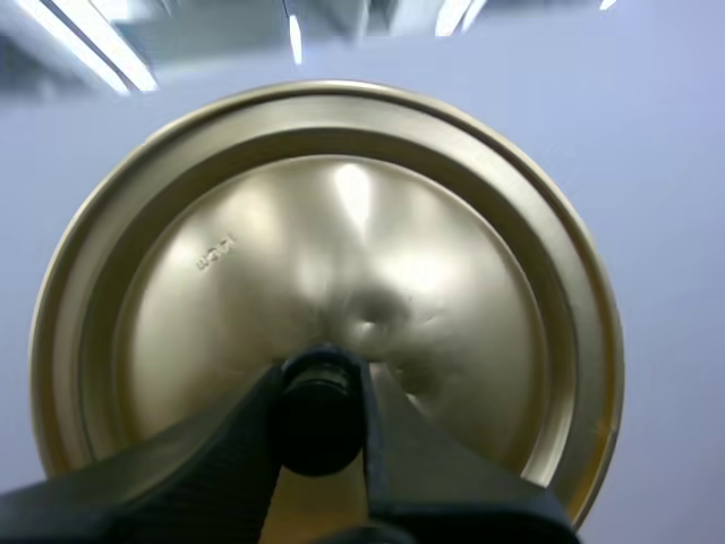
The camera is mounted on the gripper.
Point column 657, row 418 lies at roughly 0.38 m from the camera.
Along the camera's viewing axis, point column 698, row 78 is 0.34 m out.
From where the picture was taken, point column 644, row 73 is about 0.34 m away.
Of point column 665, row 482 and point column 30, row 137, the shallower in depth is point column 30, row 137.
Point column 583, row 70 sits 0.34 m from the camera.
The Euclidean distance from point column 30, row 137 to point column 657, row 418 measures 0.55 m.
